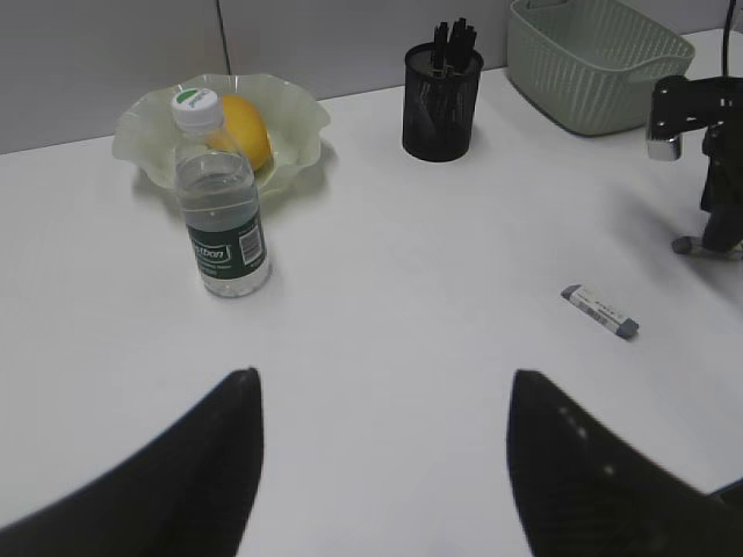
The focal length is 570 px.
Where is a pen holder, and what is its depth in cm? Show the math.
Location: (439, 95)
Edges: (440, 161), (443, 65)
Apparent size = √((443 − 440)² + (161 − 65)²) = 96 px
Actual size ≈ 10.0 cm
Distance = focal length × actual size ÷ apparent size = 570 × 10.0 ÷ 96 = 59.4 cm
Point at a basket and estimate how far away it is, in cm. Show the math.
Location: (574, 76)
Edges: (509, 67), (686, 67)
Apparent size = 686 − 509 = 177 px
Actual size ≈ 21.0 cm
Distance = focal length × actual size ÷ apparent size = 570 × 21.0 ÷ 177 = 67.6 cm
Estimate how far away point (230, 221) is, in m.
0.428
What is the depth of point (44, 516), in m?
0.069
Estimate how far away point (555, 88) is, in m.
0.675
